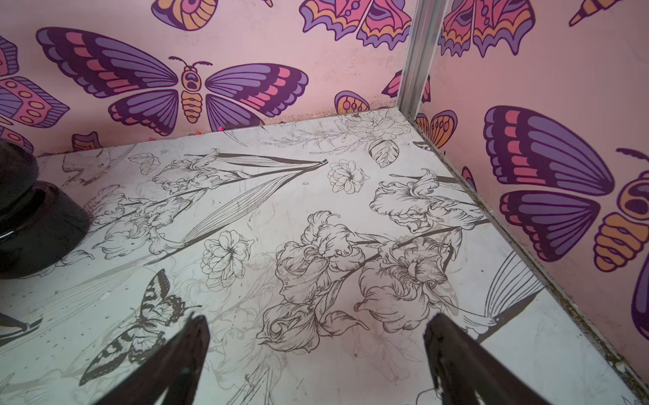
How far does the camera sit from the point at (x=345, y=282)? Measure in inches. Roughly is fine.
9 inches.

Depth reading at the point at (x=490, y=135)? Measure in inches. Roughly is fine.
12 inches.

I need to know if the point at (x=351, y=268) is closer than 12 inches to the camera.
Yes.

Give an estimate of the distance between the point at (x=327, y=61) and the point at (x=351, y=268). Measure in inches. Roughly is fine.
13 inches.

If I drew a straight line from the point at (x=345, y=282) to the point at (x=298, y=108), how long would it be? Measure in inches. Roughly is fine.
13 inches.

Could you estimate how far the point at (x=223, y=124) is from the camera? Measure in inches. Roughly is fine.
17 inches.

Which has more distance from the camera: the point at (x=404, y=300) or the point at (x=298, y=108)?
The point at (x=298, y=108).

